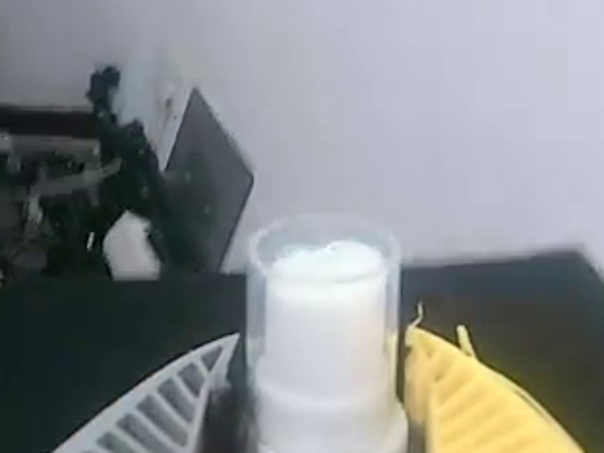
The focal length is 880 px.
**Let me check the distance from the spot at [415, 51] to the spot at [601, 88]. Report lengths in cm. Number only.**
29.1

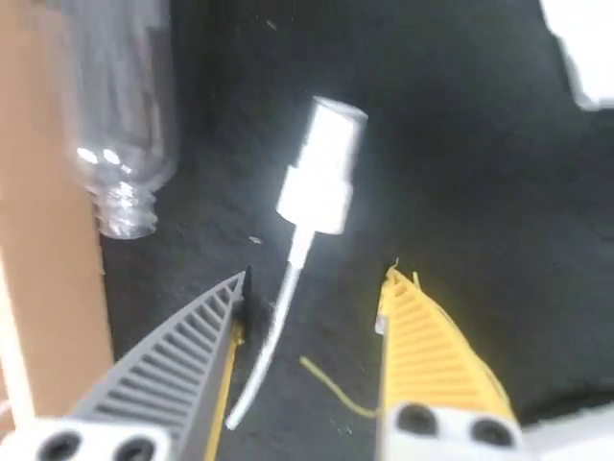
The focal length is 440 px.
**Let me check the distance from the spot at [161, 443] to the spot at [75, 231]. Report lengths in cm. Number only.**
12.3

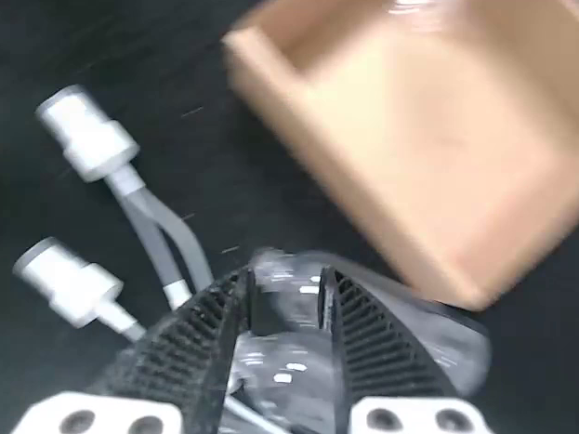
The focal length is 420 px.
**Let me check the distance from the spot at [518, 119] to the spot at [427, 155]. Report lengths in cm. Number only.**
5.9

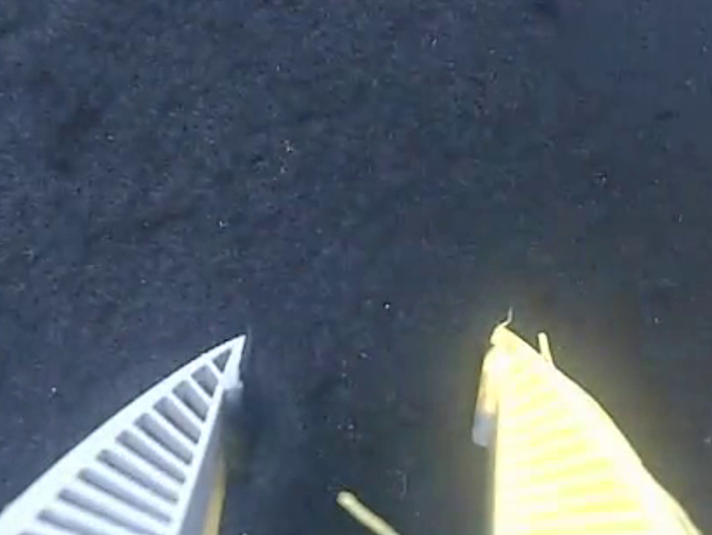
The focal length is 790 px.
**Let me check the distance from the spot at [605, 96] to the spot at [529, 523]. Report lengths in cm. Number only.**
16.9

